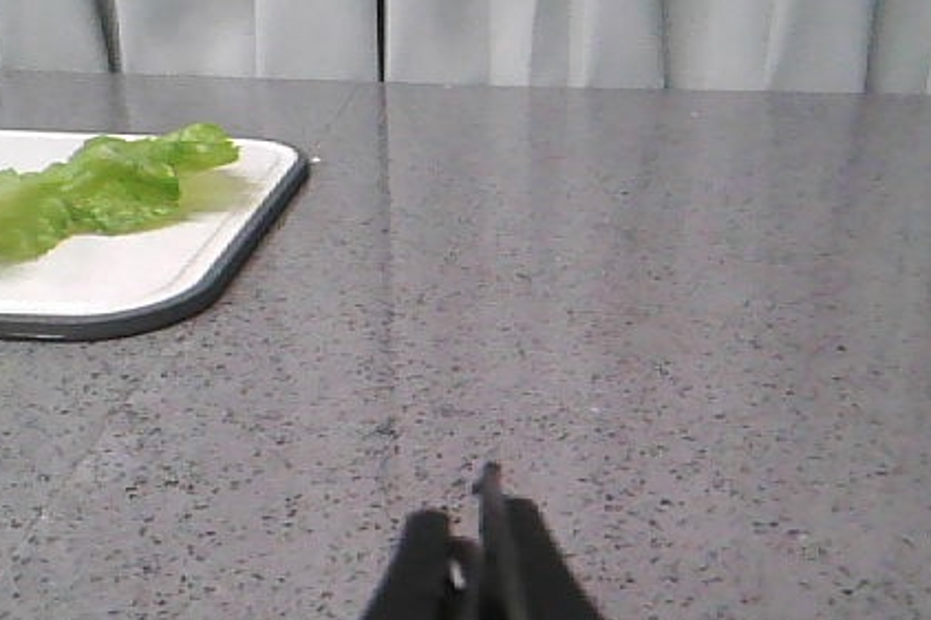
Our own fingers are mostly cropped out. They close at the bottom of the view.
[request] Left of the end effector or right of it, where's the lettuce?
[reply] left
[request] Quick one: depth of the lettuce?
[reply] approx. 18.7 inches
